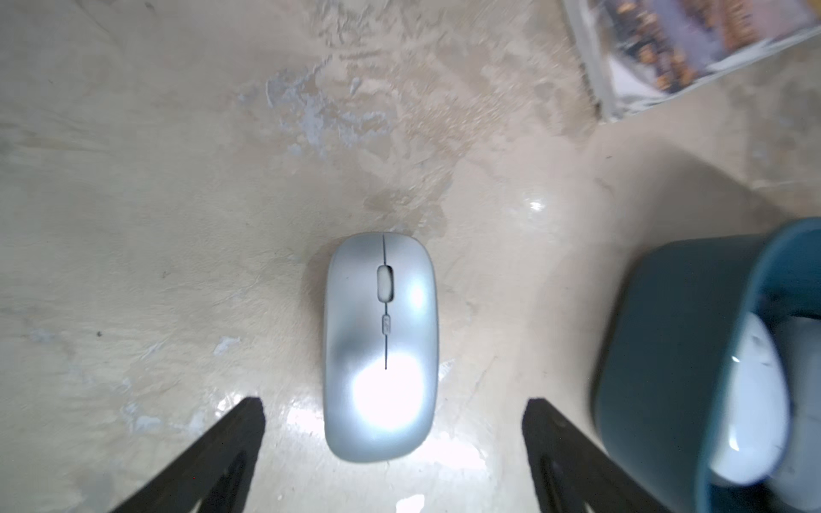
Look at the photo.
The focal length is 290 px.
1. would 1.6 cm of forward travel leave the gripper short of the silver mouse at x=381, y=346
Yes
